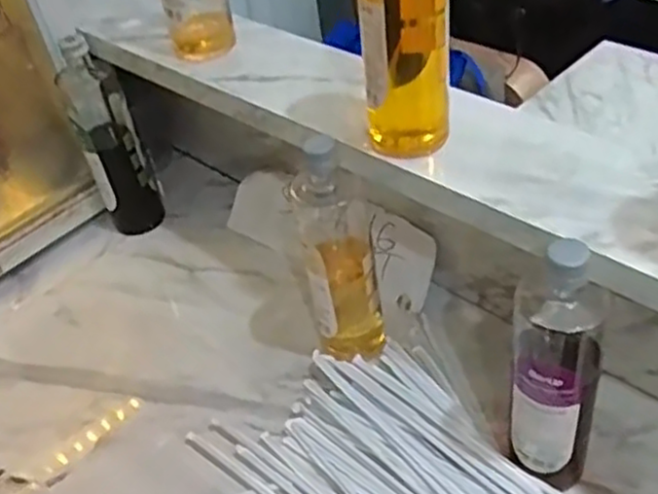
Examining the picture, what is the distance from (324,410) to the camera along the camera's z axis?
0.757 m

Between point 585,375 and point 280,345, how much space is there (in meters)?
0.378

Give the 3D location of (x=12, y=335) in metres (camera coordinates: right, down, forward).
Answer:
(-0.389, 0.108, 0.923)

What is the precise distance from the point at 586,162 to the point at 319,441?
1.194 ft

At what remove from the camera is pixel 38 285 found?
0.981 meters

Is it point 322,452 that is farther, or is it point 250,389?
point 250,389

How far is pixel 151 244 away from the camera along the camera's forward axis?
984mm

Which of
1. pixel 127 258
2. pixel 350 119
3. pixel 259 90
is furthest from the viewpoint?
pixel 127 258

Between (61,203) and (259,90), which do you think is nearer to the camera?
(259,90)

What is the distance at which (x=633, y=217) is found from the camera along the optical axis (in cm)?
56.1

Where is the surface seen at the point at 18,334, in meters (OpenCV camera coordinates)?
(-0.383, 0.107, 0.924)

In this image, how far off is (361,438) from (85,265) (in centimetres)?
47.3

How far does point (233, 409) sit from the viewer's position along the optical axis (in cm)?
78.6

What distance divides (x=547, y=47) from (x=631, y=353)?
3.797ft

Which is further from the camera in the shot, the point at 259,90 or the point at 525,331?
the point at 259,90

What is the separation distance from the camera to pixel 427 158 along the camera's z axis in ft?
2.126

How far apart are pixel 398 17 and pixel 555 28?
50.67 inches

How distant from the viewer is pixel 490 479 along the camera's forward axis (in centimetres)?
65.0

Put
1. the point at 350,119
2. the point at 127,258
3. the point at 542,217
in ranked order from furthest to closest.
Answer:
the point at 127,258, the point at 350,119, the point at 542,217

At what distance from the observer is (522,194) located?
59.2cm

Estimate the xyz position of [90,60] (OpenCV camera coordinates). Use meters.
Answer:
(-0.281, -0.219, 0.886)

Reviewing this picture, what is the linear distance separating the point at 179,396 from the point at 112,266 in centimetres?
23.1

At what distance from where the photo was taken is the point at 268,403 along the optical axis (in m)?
0.782
